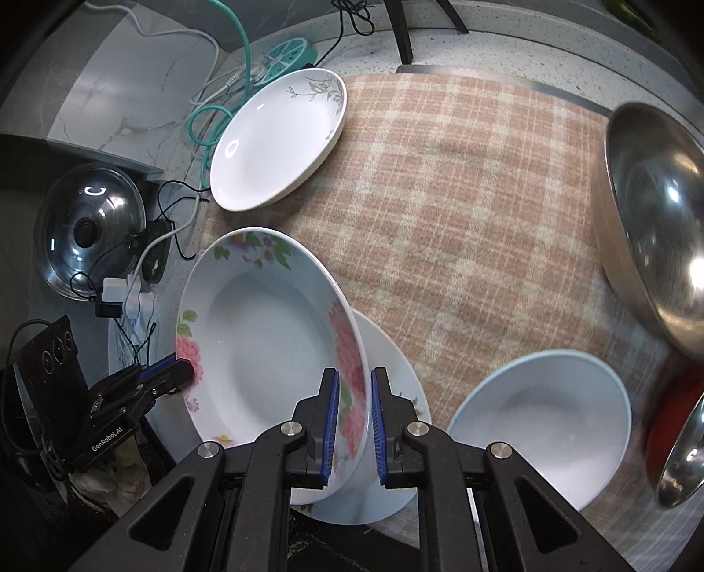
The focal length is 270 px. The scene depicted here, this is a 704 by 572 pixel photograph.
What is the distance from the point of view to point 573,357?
94 millimetres

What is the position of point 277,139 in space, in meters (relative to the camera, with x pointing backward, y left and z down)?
(-0.254, 0.085, -0.184)

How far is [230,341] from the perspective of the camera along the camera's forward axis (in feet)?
0.63

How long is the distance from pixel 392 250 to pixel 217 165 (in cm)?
23.5

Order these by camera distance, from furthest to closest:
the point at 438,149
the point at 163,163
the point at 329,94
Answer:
1. the point at 163,163
2. the point at 329,94
3. the point at 438,149

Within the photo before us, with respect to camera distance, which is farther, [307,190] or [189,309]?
[307,190]

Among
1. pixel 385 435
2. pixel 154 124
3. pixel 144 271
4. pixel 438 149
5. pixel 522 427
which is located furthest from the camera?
pixel 144 271

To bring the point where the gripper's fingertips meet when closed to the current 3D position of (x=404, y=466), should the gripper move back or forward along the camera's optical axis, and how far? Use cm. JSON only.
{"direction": "back", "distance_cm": 6.2}

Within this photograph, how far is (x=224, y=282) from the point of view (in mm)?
183

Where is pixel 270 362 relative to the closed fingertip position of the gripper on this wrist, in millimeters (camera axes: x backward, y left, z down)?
(-45, 57, 2)

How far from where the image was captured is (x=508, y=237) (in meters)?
0.16

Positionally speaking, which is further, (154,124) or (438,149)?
(154,124)

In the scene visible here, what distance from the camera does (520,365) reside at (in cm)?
10.7

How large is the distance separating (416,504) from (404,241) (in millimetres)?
216

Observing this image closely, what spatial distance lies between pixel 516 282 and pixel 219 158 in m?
0.33

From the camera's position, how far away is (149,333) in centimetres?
44.2

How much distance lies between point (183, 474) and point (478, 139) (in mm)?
249

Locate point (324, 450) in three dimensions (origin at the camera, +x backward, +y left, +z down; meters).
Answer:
(-0.072, 0.008, 0.043)

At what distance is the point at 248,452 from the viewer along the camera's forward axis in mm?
71

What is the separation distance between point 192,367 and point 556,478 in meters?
0.28

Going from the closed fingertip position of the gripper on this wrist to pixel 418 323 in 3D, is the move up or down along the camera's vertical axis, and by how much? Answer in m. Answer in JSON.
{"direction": "up", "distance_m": 0.023}

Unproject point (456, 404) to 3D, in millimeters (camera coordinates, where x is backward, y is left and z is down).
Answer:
(-173, -73, 70)

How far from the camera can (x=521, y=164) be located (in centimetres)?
15.0

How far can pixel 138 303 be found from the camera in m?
0.42

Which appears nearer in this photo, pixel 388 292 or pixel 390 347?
pixel 390 347

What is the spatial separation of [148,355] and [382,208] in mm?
511

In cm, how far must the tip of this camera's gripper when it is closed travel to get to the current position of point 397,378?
4.6
